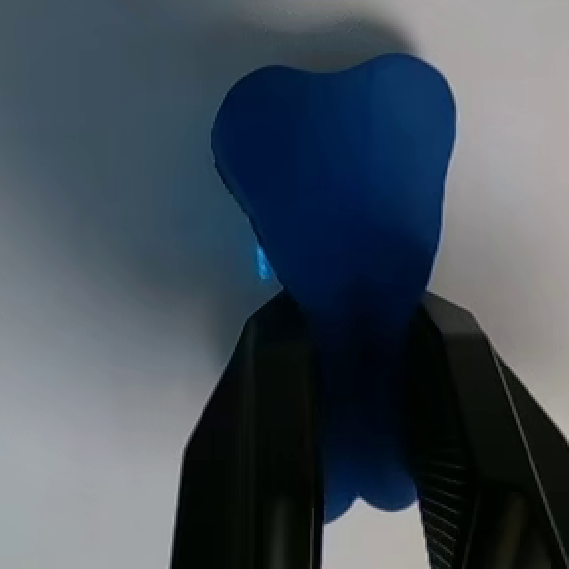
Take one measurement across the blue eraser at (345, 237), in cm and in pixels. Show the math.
True size ≈ 7.3 cm
Edge pixels: (328, 74), (373, 505)
Size in pixels = √((373 - 328)² + (505 - 74)²) = 433 px
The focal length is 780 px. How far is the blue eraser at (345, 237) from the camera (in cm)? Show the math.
Distance = focal length × true size / size in pixels = 780 × 7.3 / 433 = 13.2 cm
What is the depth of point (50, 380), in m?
0.16
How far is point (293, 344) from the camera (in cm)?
10.8
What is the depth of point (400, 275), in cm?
12.8
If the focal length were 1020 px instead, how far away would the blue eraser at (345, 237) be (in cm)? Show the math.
Distance = focal length × true size / size in pixels = 1020 × 7.3 / 433 = 17.2 cm
